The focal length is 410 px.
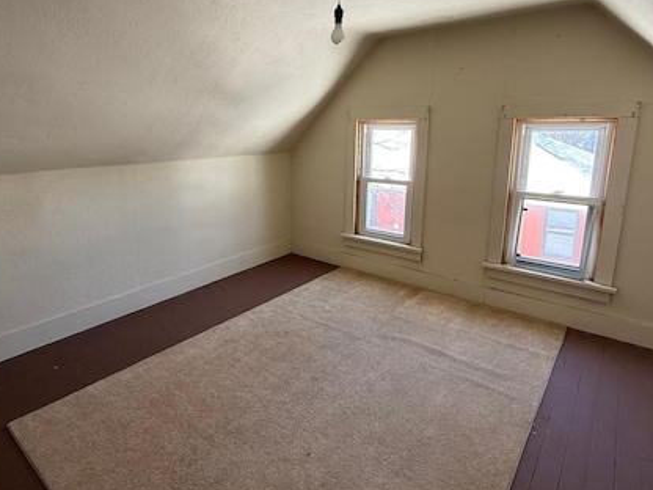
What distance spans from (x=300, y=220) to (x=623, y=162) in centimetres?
287

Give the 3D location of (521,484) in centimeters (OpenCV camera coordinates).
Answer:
(80, 98, 186)

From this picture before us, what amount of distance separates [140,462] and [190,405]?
384 mm

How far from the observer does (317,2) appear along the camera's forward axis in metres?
2.23

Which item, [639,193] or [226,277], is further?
[226,277]

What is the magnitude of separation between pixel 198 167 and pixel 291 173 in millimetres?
1204

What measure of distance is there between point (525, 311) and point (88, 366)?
3.10 meters

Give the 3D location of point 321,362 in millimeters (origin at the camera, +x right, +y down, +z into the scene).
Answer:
(-50, 709, 2624)

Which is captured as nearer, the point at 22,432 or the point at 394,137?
the point at 22,432

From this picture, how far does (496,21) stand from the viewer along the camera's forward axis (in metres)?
2.89

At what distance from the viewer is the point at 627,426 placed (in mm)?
2223

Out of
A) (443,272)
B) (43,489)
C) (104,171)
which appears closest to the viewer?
(43,489)

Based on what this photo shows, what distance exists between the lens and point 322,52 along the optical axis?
296 centimetres

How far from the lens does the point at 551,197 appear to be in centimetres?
303

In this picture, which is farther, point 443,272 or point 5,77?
point 443,272

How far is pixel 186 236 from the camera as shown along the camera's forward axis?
350 centimetres

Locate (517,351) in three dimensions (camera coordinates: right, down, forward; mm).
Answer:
(1228, 668, 2822)

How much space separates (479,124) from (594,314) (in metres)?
1.58

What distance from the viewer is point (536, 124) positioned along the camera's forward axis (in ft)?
9.76

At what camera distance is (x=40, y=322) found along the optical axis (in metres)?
2.65

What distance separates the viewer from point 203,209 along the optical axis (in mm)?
3606

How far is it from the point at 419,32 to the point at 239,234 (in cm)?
245

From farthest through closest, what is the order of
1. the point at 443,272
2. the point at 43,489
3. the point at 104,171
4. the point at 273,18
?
the point at 443,272 → the point at 104,171 → the point at 273,18 → the point at 43,489
